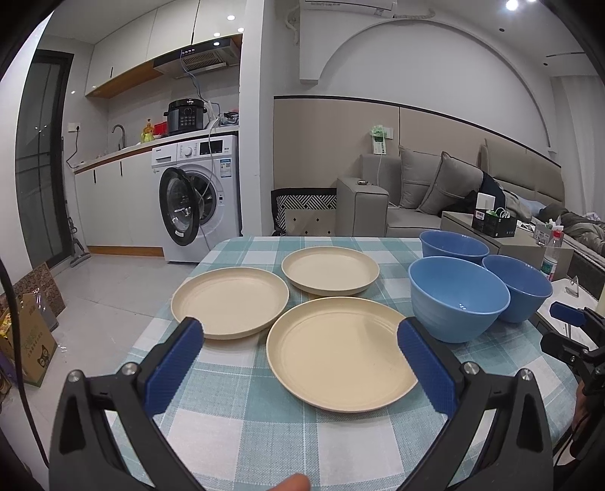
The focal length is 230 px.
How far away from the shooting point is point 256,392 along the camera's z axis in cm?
22.2

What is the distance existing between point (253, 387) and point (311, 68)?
2015mm

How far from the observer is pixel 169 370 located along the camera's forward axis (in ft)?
0.23

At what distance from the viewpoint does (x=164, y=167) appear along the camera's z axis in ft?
4.09

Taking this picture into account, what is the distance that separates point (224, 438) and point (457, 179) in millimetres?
1625

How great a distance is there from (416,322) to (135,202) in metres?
1.97

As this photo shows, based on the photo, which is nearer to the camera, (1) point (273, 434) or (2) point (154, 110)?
(1) point (273, 434)

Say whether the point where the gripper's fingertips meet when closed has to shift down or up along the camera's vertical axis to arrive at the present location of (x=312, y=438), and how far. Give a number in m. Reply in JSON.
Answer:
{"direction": "down", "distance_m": 0.146}

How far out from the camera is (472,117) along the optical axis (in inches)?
58.64

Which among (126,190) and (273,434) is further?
(126,190)

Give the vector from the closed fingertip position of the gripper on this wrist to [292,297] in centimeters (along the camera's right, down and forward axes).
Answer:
(-1.4, 4.8, 27.4)

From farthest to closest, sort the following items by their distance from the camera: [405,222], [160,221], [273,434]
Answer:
1. [160,221]
2. [405,222]
3. [273,434]

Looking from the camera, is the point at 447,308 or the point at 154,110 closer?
the point at 447,308

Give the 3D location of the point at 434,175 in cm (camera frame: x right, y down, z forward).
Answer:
(96.9, -54.7, 142.2)

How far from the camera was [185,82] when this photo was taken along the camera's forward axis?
1.53 meters

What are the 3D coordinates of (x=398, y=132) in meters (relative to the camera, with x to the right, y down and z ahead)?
(0.813, -0.993, 1.629)

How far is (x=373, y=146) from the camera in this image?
1.68 metres

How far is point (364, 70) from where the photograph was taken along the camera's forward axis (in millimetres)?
1470

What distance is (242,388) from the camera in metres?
0.23

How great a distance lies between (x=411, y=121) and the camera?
1.58 m

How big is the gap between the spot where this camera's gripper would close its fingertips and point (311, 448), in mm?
152

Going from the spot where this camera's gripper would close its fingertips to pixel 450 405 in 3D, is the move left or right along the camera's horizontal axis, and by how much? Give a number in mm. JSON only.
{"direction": "right", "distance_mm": 52}

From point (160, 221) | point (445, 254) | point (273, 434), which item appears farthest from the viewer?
point (160, 221)

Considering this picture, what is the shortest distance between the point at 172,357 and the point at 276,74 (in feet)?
6.72

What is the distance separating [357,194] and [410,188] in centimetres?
68.2

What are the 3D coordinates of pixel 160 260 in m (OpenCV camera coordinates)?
(-1.103, 0.073, 1.583)

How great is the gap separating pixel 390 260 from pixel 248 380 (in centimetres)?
44.1
